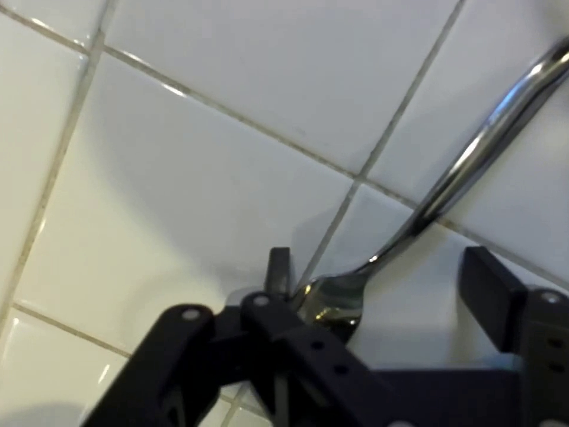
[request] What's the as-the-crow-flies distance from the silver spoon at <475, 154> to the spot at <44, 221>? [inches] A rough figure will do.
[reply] 7 inches.
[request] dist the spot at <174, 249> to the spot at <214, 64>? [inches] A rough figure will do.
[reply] 3 inches.
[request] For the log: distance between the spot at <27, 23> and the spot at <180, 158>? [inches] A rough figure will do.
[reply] 3 inches.
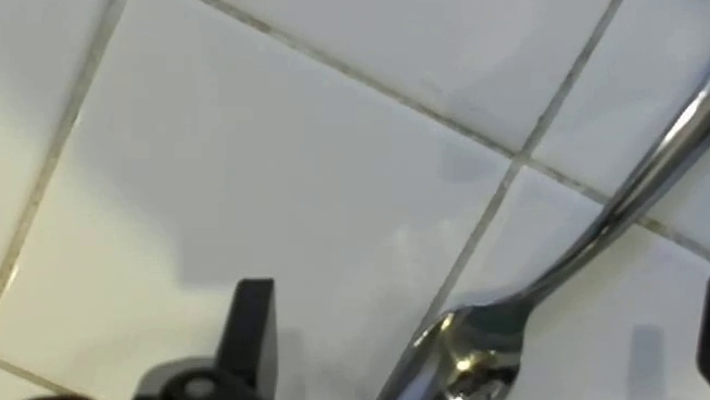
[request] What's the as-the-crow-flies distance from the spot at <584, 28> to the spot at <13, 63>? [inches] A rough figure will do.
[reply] 5 inches.
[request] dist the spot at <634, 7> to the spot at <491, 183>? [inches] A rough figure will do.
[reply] 2 inches.
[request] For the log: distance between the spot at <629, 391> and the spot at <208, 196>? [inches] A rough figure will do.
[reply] 5 inches.
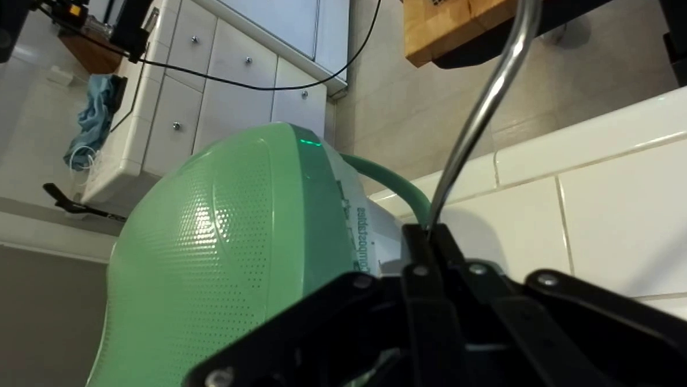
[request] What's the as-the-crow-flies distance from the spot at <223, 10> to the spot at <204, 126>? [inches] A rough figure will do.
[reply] 21 inches.
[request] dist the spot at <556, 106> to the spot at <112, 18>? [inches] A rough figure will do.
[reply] 77 inches.
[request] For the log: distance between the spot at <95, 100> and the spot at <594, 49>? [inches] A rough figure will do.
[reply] 69 inches.
